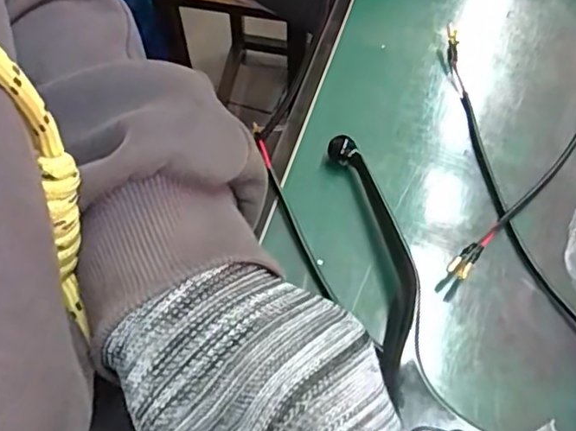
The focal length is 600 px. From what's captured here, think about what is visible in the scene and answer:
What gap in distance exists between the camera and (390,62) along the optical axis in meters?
0.37

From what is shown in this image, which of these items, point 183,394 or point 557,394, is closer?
point 183,394

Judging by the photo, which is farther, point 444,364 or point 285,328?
point 444,364

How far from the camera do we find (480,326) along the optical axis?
0.976 ft

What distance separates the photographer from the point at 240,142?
25.4 cm

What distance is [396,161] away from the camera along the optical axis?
33.7 cm

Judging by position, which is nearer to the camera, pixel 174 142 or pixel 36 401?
pixel 36 401

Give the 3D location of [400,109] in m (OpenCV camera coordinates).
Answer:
(0.069, -0.065, 0.354)

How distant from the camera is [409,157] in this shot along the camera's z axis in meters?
0.34

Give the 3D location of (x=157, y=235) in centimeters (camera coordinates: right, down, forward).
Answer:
(-4.9, 0.6, 23.5)

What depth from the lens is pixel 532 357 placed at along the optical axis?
11.50 inches

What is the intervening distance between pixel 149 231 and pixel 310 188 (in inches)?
5.10

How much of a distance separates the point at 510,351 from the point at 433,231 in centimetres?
6.8

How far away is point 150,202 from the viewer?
23.6cm

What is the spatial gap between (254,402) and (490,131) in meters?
0.23

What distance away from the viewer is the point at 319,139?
33.4 cm

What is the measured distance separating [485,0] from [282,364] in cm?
30.8

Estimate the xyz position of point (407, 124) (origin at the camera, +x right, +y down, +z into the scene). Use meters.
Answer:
(0.072, -0.054, 0.349)

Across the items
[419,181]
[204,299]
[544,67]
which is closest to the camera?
[204,299]

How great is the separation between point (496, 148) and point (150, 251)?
210mm

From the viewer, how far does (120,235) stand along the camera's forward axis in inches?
9.27

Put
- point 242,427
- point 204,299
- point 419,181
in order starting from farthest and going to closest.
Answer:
1. point 419,181
2. point 204,299
3. point 242,427

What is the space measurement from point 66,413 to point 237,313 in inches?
2.29
